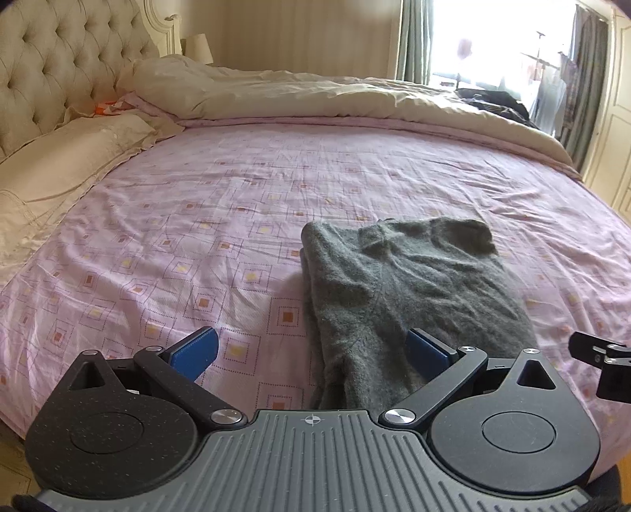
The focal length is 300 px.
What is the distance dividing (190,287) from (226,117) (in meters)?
0.670

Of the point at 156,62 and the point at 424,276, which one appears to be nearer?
the point at 424,276

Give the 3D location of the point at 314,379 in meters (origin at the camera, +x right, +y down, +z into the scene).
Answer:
(0.002, 0.087, 0.207)

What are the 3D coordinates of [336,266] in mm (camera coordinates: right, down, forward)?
(20, 3, 235)

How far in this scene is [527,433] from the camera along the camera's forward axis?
0.045 m

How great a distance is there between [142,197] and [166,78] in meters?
0.580

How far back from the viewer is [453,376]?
0.075 meters

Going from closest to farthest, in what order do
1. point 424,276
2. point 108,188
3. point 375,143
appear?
point 424,276, point 108,188, point 375,143

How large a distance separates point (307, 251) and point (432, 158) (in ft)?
1.560

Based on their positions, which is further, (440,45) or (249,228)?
(440,45)

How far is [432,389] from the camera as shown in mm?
71

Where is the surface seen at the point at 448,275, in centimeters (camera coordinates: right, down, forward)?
(12.0, 1.0, 23.9)

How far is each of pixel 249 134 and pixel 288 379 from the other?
0.638 metres

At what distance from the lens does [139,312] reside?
0.236 metres

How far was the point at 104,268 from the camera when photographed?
28.2 cm

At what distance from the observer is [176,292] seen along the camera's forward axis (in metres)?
0.262

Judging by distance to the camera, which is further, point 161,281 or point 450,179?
point 450,179

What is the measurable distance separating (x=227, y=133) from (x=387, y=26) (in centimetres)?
176.1

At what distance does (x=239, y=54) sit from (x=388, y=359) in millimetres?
2619

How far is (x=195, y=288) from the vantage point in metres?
0.266

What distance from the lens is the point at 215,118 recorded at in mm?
751

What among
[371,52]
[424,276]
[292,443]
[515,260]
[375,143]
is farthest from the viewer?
[371,52]

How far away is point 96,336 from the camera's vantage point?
0.706 feet
